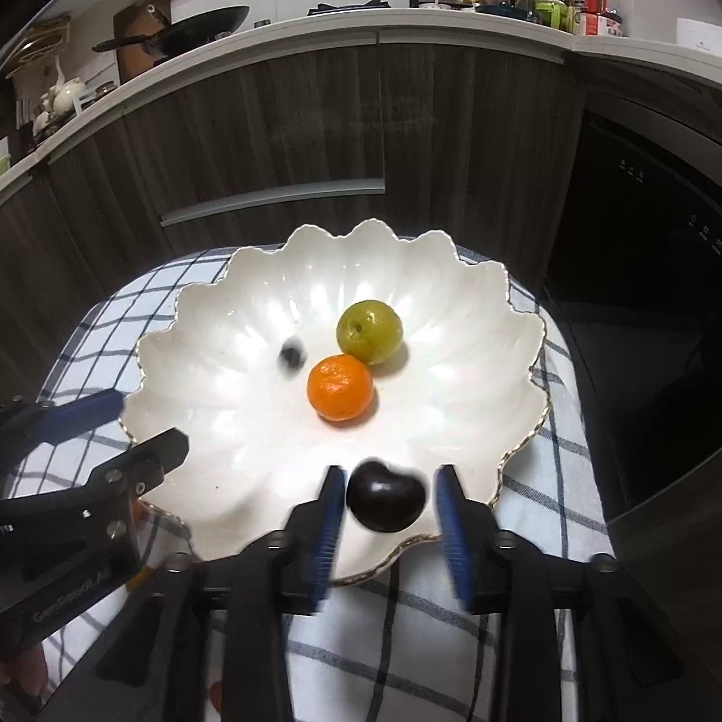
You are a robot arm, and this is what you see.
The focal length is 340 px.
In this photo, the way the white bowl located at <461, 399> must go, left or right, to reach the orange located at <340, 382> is left.
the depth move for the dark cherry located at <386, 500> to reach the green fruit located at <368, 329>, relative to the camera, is farther
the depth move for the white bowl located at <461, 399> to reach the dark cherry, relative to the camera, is closer
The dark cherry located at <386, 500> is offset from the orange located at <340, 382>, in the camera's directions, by 3.0 cm right, 3.7 cm down and 10.9 cm back.
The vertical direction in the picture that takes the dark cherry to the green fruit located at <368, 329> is up.
